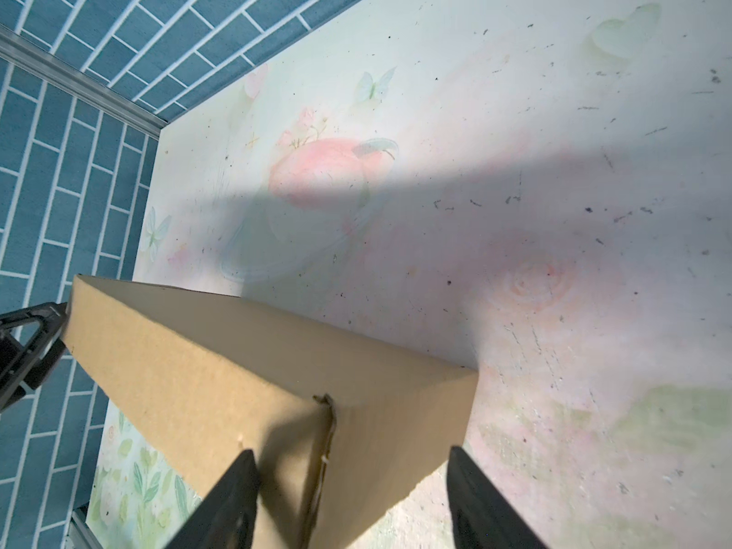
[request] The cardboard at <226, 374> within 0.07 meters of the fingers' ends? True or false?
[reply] true
